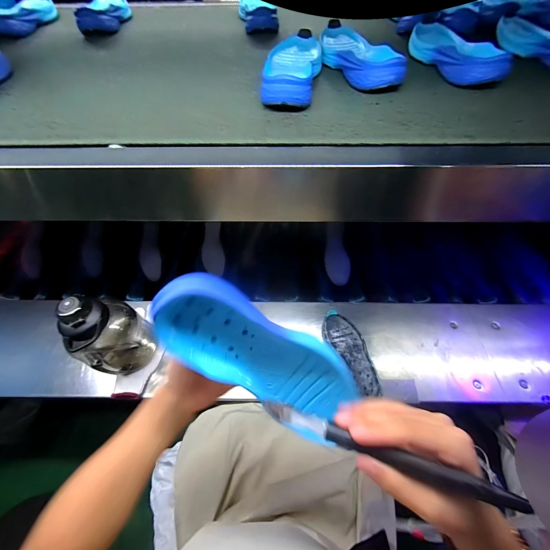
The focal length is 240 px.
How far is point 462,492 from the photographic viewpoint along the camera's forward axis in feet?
0.526

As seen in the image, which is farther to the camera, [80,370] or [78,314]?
[80,370]

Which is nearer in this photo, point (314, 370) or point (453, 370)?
point (314, 370)

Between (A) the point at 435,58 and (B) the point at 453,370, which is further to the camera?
(B) the point at 453,370

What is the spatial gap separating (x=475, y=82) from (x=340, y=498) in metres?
0.717

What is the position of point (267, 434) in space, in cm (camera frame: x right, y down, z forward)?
(-1.4, 30.8, 46.6)

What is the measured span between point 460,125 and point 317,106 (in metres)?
0.212

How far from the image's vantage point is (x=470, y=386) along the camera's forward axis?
55.9 cm

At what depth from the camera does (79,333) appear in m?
0.423

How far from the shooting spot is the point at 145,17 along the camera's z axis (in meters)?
0.654

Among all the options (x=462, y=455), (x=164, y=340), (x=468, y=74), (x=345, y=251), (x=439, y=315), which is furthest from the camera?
(x=345, y=251)

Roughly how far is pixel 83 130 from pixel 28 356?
0.692 m

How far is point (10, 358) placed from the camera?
66.3cm

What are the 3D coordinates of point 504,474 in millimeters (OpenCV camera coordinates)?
(661, 573, 695)

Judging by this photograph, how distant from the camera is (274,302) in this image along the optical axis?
660 mm

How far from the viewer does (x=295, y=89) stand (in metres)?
0.358

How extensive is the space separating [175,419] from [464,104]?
62.3cm

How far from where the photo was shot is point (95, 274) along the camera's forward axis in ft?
2.553

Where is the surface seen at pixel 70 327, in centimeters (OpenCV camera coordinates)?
(-35.1, 9.0, 41.5)

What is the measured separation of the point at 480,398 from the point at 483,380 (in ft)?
0.161

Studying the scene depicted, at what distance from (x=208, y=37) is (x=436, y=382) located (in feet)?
3.160

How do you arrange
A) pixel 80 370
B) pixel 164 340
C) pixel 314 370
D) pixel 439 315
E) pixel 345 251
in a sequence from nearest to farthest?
pixel 164 340 < pixel 314 370 < pixel 80 370 < pixel 439 315 < pixel 345 251

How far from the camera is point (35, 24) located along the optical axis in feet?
1.972
